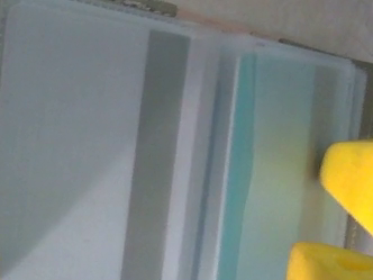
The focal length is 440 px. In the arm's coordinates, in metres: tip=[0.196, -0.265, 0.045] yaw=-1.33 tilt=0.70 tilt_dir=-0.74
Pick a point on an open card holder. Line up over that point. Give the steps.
Open card holder: at (76, 189)
Spot straight below the gripper: (94, 238)
Error right in the image: about -0.004 m
Error up in the image: about 0.012 m
Image right, in the arm's axes = (cos(yaw), sin(yaw)) = (cos(-1.33), sin(-1.33)) = (0.238, -0.971)
Image up, in the arm's axes = (-sin(yaw), cos(yaw)) = (0.971, 0.238)
Move = error right * image right + error up * image up = -0.004 * (0.238, -0.971) + 0.012 * (0.971, 0.238) = (0.011, 0.007) m
Goal = tip + move = (0.196, -0.265) + (0.011, 0.007) = (0.207, -0.258) m
Length of the move = sqrt(0.011^2 + 0.007^2) = 0.013 m
Lined up already (within 0.02 m)? 0.013 < 0.02, so yes
